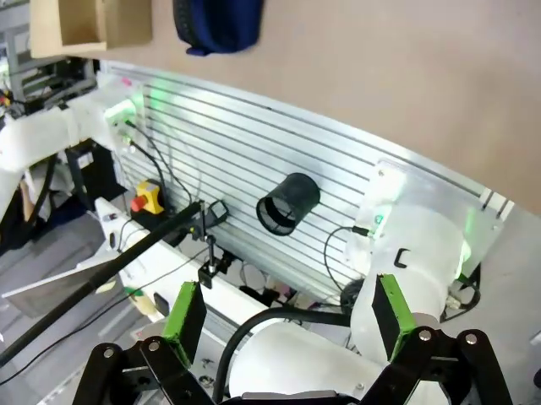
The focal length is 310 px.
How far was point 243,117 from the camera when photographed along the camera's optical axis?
1.925ft

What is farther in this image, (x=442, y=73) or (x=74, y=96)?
(x=74, y=96)

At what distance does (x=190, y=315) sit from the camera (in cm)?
11.6

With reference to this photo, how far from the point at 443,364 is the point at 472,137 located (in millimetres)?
259

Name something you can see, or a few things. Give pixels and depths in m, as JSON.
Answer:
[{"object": "pencil case", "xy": [218, 20], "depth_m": 0.279}]

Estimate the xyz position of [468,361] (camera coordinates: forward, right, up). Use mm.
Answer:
(73, 61, -47)

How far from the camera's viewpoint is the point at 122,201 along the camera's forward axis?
2.462 meters

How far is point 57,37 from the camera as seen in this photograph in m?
0.411

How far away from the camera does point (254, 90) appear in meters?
0.370

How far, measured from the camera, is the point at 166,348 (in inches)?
3.54

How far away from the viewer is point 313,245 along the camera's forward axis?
662 millimetres

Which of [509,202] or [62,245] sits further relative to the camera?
[62,245]

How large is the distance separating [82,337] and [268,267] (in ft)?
10.371

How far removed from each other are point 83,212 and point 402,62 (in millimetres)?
3091

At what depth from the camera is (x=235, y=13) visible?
28.6 centimetres

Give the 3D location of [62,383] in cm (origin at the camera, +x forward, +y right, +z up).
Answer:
(240.2, -228.2, -190.7)

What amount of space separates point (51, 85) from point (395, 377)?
2814mm

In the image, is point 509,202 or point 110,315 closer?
point 509,202
